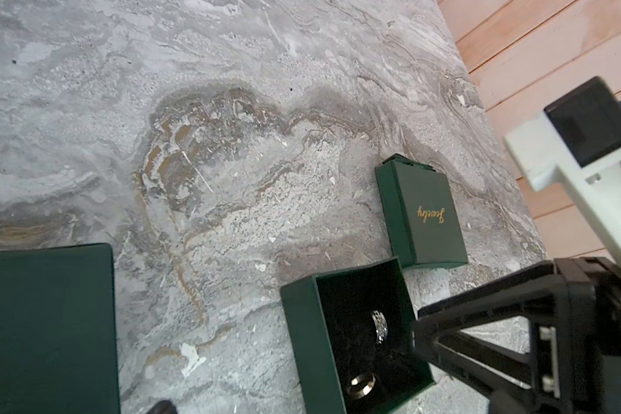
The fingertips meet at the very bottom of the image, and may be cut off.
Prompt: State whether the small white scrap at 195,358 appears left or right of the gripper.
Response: left

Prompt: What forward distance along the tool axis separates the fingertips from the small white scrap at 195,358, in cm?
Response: about 6.5 centimetres

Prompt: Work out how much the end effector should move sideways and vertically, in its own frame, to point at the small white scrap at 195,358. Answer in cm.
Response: left: 6.7 centimetres, down: 5.5 centimetres

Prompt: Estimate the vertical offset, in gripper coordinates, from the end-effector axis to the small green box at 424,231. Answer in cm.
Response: down: 7.0 centimetres

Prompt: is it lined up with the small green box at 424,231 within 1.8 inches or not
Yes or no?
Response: no

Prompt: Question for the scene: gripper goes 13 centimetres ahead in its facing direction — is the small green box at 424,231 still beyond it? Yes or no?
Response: yes

